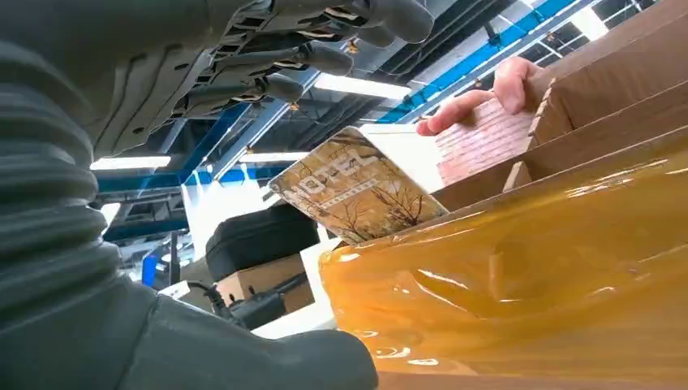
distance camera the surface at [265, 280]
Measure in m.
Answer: It's about 0.751 m away.
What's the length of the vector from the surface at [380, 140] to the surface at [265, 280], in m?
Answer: Just about 0.409 m.
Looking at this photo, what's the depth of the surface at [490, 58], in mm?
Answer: 3931 mm, roughly.
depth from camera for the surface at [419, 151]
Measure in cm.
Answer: The camera is 60.0 cm from the surface at [419, 151].
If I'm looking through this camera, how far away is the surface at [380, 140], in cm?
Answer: It's roughly 54.8 cm from the lens.
